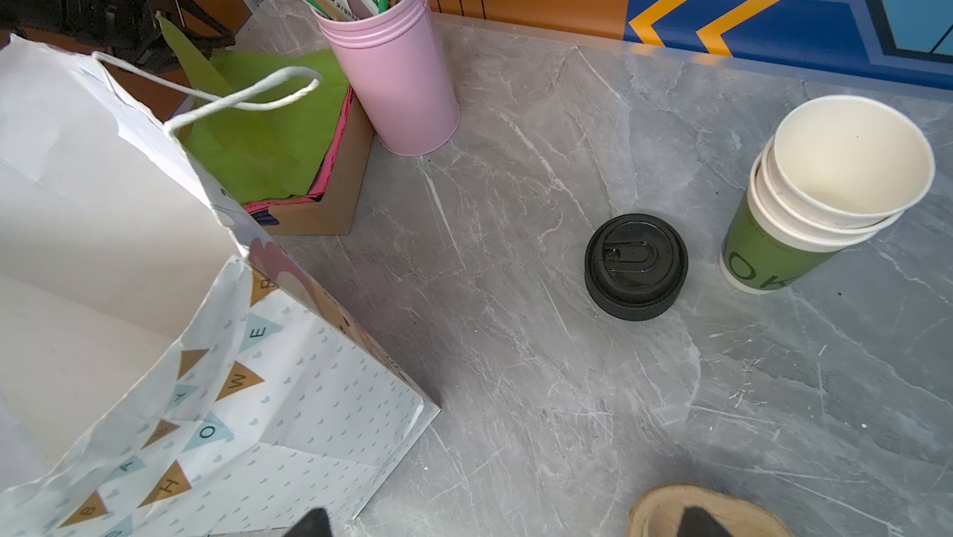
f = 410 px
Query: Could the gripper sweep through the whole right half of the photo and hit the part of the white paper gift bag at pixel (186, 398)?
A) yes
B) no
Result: B)
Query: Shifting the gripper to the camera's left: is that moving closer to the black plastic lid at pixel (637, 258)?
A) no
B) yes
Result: A)
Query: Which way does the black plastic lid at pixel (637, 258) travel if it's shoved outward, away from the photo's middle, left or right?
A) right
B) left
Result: A)
